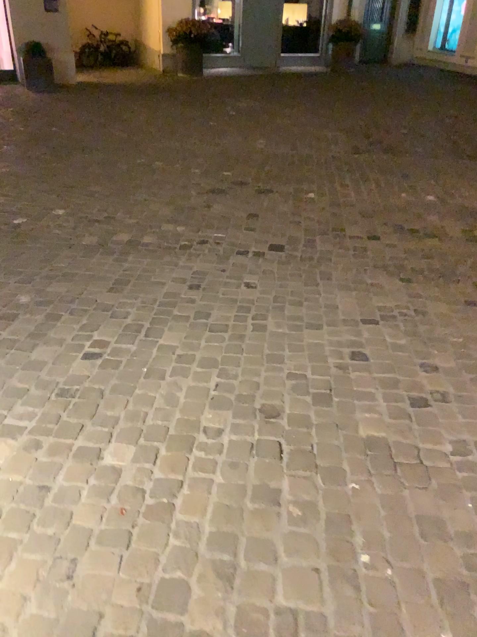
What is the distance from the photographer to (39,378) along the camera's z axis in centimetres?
221

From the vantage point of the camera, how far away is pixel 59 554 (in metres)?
1.47

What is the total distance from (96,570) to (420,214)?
365 cm

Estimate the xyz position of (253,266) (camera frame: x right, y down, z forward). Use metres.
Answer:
(0.10, -0.29, 3.33)

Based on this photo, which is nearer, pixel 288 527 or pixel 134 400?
pixel 288 527

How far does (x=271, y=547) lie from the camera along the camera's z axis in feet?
5.01

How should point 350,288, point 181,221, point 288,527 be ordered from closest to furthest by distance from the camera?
point 288,527
point 350,288
point 181,221

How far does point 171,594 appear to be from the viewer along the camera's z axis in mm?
1379

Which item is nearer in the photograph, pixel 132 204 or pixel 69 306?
pixel 69 306

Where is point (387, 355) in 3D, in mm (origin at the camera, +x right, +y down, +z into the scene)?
(697, 205, 2455)

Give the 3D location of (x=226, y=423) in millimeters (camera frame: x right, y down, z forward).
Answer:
(-43, 423, 2010)

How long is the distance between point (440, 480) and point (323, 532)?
477 millimetres

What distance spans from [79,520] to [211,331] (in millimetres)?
1206

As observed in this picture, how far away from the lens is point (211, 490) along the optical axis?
171 centimetres

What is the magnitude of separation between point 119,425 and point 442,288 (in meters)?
2.11

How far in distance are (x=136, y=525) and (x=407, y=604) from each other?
78cm

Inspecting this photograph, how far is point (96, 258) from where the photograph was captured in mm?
3352

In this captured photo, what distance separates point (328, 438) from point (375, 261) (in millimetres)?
1800

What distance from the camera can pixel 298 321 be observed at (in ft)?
8.94

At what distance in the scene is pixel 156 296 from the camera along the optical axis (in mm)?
2920

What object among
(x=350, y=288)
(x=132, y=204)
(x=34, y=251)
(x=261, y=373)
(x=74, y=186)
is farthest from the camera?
(x=74, y=186)

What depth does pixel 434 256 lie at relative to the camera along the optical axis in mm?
3568

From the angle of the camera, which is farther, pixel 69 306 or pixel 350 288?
pixel 350 288
